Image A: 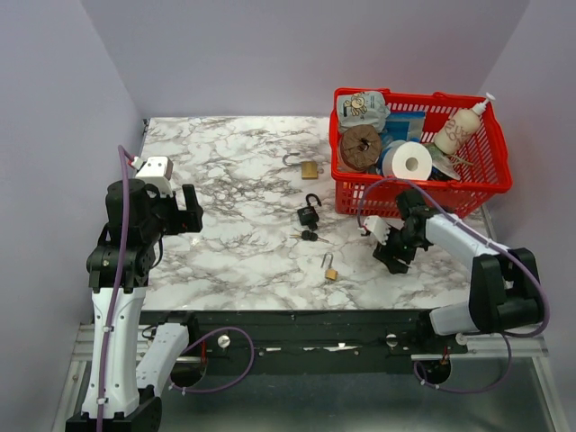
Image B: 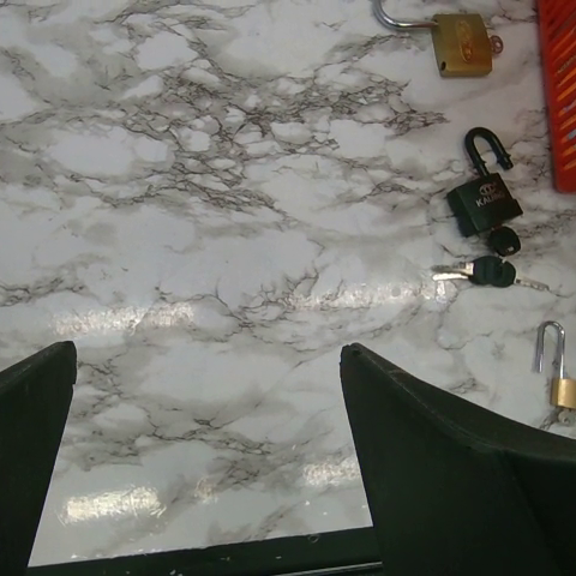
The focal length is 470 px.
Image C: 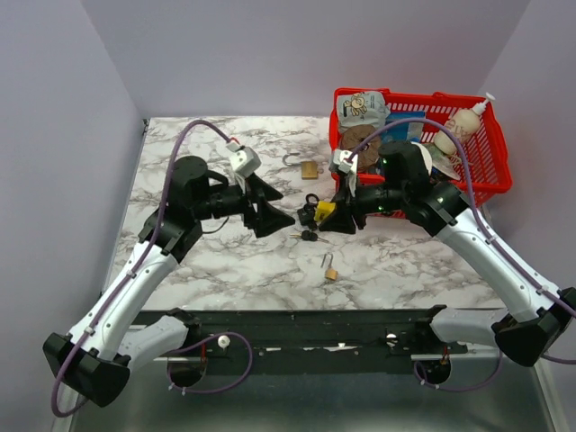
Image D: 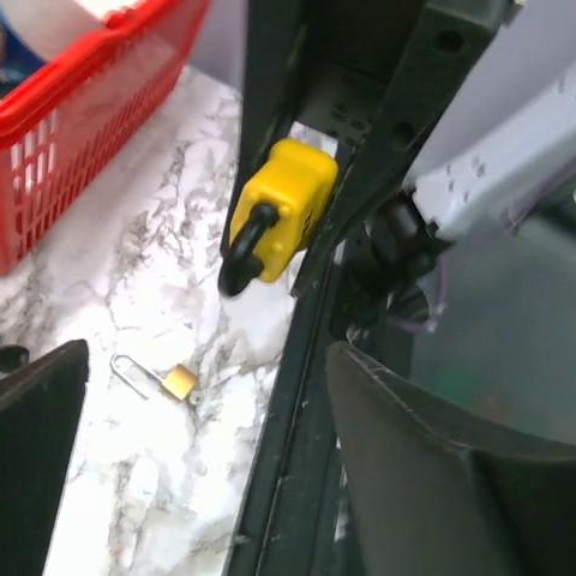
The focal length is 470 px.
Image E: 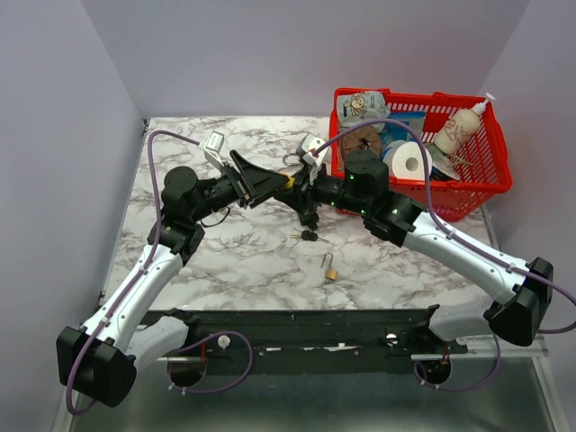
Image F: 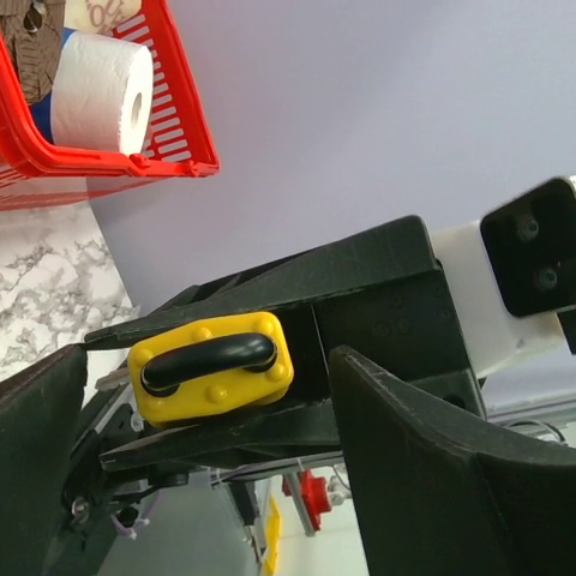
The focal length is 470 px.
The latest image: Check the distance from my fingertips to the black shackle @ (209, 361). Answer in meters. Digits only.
0.033
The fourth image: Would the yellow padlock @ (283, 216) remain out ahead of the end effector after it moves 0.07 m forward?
No.
